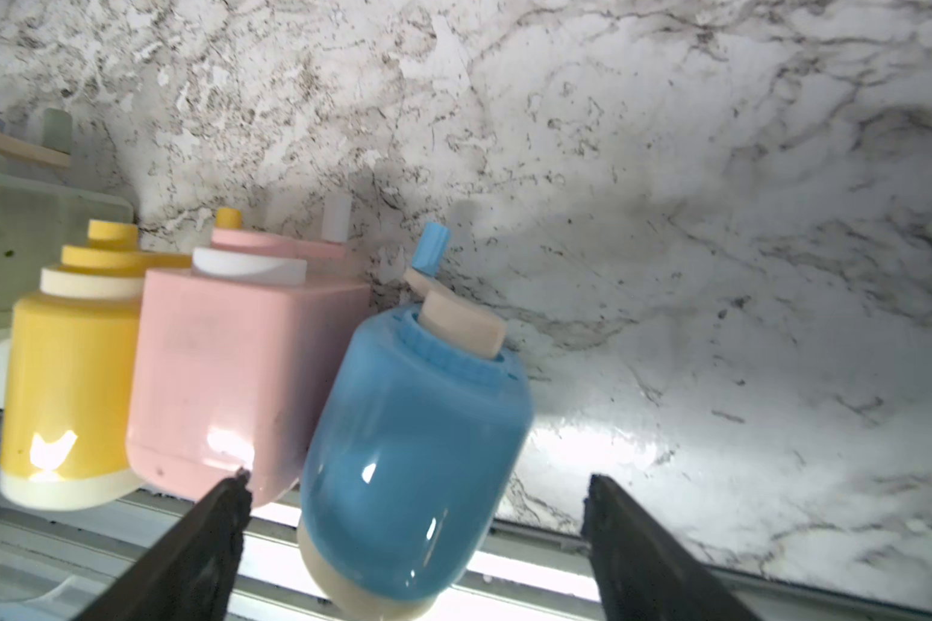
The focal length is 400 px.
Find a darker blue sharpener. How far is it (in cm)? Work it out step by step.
Location: (416, 424)
Edges: (330, 392), (513, 469)
Size in the image = √((513 − 330)² + (469 − 392)²) = 199 px
Physical size ≈ 5.5 cm
Depth = focal length × physical size ÷ size in the image = 400 × 5.5 ÷ 199 = 11.1 cm
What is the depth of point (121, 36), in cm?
21.5
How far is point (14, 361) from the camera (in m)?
0.13
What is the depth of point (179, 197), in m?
0.21
